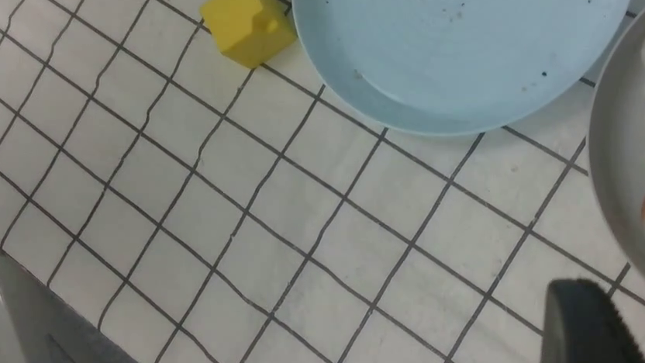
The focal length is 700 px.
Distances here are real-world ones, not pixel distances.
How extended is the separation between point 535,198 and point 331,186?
0.11 meters

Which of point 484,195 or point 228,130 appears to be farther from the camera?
point 228,130

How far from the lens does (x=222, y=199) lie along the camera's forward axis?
0.43m

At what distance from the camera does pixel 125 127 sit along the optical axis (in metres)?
0.47

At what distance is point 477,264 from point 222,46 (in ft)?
0.61

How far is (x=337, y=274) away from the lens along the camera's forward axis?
0.39 meters

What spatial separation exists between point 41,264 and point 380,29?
270 millimetres

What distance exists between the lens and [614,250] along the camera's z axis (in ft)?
1.10

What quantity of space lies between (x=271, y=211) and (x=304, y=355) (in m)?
0.08

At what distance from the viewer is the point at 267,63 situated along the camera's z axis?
0.43 metres

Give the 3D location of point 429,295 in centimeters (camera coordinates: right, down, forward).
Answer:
(5.7, 6.0, 37.0)

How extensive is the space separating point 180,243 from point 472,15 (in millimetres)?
220

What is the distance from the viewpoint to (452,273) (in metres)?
0.37

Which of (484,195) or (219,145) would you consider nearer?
(484,195)

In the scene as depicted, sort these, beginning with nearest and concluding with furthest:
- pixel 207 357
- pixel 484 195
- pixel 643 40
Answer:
pixel 643 40 < pixel 484 195 < pixel 207 357

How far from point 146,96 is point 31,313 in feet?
0.57

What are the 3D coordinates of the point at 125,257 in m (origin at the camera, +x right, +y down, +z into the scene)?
(-0.123, 0.048, 0.452)

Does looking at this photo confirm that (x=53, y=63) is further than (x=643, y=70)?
Yes

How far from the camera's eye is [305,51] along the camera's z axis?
396 millimetres

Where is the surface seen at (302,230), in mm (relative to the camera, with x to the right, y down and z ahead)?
(-11, 28, 405)

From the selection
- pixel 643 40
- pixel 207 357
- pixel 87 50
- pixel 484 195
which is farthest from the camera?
pixel 87 50

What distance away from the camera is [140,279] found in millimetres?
445

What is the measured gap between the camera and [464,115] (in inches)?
14.57
